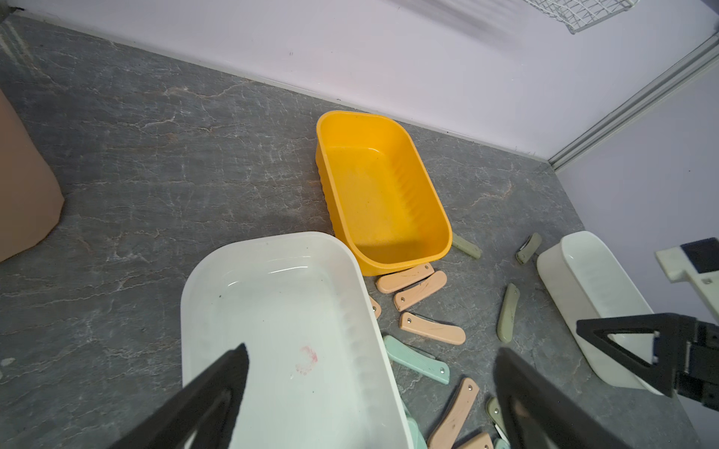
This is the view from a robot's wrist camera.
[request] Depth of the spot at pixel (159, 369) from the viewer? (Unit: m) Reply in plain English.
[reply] About 0.232 meters from the camera.
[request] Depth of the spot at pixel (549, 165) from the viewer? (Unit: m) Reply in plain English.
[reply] About 0.741 meters from the camera.
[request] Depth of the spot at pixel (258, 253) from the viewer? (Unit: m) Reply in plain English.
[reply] About 0.267 meters from the camera.
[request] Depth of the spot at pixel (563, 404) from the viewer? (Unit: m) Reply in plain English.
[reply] About 0.067 meters from the camera.
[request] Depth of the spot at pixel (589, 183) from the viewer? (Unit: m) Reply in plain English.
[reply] About 0.700 meters from the camera.
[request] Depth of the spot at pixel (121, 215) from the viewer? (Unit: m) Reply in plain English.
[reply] About 0.277 meters from the camera.
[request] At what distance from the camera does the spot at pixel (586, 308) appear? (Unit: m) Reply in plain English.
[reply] Looks like 0.425 meters.
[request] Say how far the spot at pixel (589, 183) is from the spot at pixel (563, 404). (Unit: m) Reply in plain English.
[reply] ~0.869 meters
